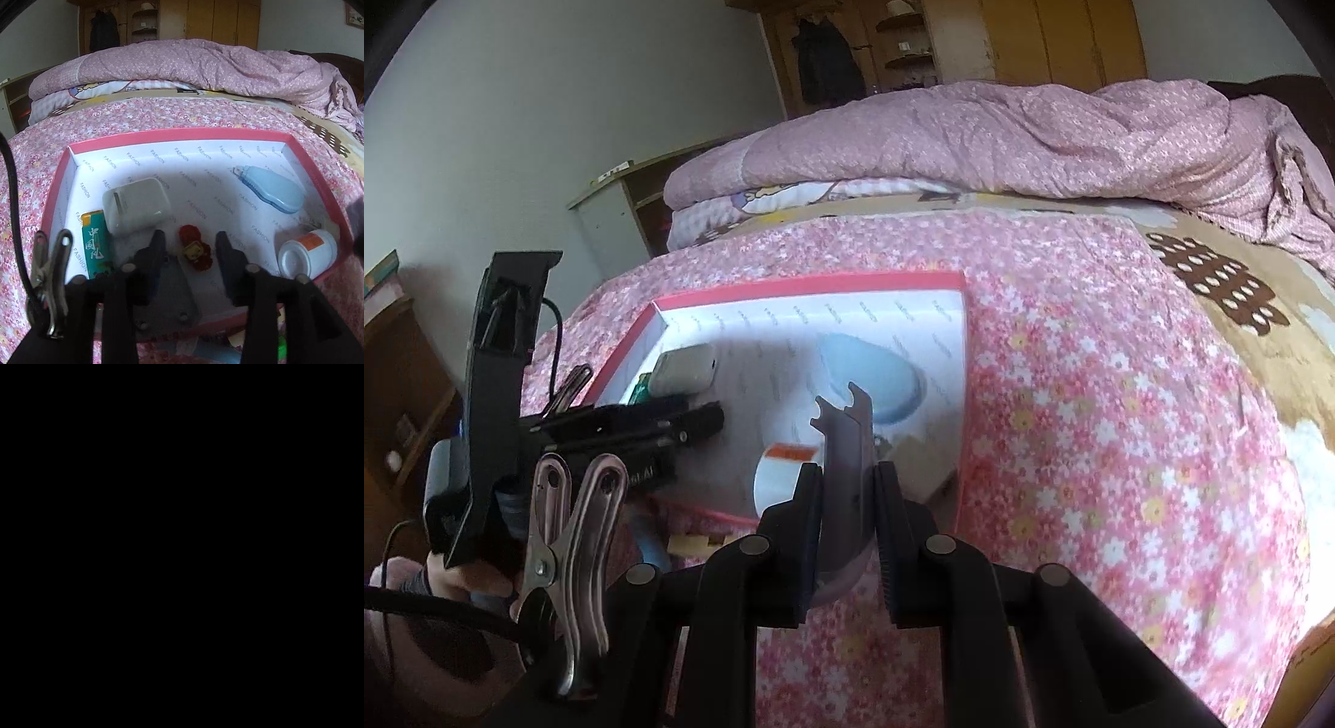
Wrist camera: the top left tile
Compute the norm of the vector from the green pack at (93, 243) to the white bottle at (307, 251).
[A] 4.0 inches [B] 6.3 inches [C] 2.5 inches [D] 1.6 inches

[B]

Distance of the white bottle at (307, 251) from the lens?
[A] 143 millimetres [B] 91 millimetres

[B]

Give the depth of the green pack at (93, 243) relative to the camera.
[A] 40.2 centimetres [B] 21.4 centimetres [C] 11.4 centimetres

[C]

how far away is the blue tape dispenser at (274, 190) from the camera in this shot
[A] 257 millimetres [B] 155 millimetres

[B]

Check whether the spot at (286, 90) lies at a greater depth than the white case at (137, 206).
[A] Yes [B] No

[A]

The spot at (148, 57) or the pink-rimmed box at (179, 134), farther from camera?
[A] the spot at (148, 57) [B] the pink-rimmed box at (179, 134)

[A]

